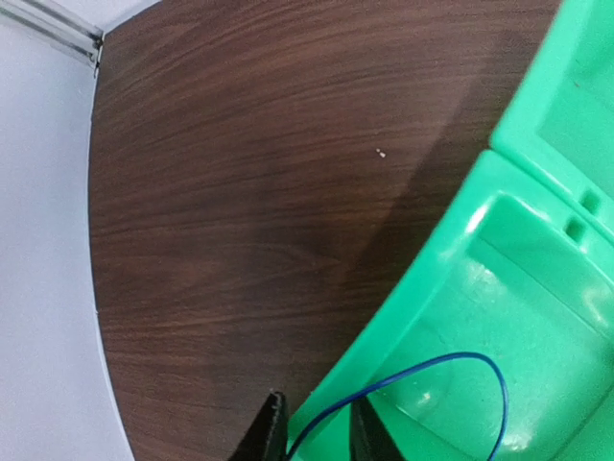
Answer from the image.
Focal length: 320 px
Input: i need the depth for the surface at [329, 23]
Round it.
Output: 7 inches
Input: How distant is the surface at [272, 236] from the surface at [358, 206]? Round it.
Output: 2 inches
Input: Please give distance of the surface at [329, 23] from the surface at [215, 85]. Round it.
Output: 3 inches
